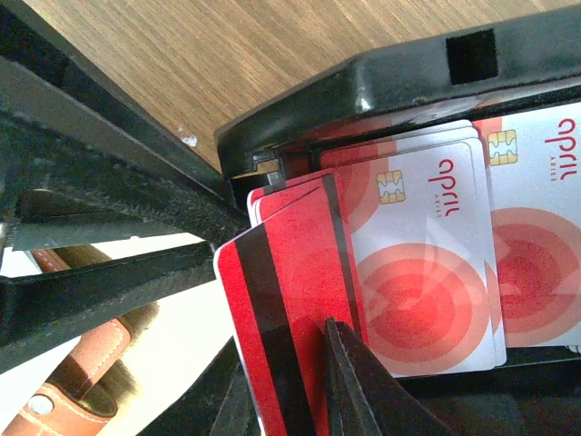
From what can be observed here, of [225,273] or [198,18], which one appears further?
[198,18]

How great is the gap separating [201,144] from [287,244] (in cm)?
7.2

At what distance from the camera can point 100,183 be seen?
2.43 inches

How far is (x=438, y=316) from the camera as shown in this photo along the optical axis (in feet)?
0.445

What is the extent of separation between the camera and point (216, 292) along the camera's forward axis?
149 mm

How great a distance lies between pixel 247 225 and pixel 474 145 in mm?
85

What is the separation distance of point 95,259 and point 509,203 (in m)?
0.167

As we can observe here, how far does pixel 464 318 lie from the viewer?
13.5 cm

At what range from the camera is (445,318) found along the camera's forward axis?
13.6cm

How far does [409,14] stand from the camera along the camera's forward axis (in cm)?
12.2

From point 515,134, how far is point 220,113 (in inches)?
4.20

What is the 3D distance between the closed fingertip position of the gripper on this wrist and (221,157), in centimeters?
5.6

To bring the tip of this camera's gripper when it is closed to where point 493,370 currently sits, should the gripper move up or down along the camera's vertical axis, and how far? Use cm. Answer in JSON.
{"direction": "down", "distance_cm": 2.8}

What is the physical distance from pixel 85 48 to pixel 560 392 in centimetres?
22.2

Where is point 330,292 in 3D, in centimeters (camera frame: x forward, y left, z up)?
(10.7, -1.2, -2.2)

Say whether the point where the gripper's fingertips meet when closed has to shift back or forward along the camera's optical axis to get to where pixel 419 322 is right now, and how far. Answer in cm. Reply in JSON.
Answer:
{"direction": "forward", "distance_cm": 4.1}

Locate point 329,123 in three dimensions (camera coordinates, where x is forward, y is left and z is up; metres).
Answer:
(0.065, -0.007, 0.018)

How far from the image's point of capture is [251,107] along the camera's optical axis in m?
0.134

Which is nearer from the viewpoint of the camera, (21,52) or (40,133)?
(40,133)

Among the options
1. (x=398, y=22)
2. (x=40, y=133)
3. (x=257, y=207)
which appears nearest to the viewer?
(x=40, y=133)

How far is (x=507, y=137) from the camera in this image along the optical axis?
0.405 ft

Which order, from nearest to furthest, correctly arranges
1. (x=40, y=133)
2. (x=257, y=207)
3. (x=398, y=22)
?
(x=40, y=133) → (x=257, y=207) → (x=398, y=22)

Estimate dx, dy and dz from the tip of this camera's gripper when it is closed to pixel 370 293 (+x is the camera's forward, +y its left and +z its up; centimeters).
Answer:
(4.3, -3.0, 0.4)

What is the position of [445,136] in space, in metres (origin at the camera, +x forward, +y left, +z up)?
(0.125, -0.054, 0.029)

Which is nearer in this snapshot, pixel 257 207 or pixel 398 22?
pixel 257 207

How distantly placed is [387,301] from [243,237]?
87 millimetres

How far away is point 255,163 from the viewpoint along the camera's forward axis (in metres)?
0.092
